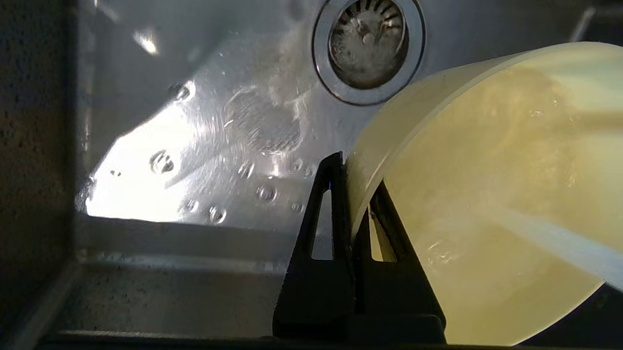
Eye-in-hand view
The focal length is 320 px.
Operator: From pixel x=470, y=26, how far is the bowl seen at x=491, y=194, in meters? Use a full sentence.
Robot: The 3D distance between pixel x=470, y=26 and the bowl seen at x=491, y=194 comes to 0.22 m.
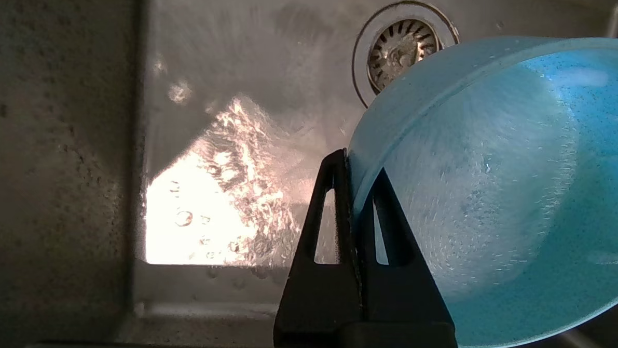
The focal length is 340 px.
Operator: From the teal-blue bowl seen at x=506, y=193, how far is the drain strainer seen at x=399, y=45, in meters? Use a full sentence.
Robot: The 3D distance between the teal-blue bowl seen at x=506, y=193 and the drain strainer seen at x=399, y=45 comes to 0.21 m.
